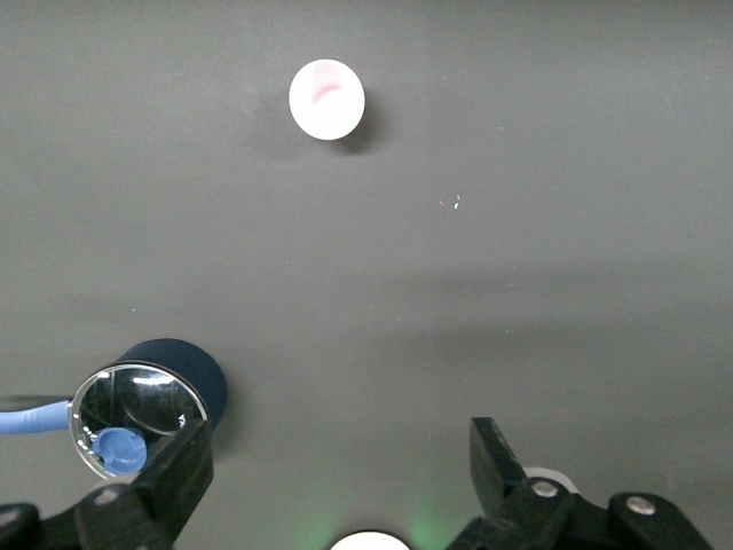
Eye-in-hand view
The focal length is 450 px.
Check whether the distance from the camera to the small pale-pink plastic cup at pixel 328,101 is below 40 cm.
No.
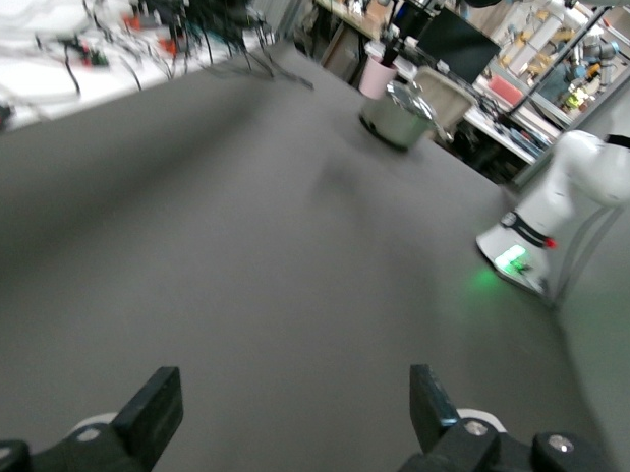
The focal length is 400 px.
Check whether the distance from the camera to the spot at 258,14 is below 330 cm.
Yes.
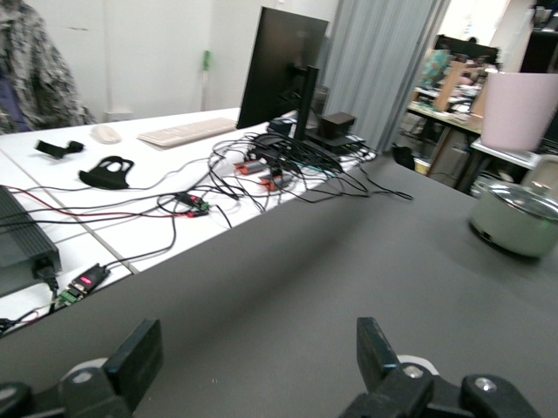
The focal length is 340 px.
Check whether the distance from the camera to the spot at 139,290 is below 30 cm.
No.
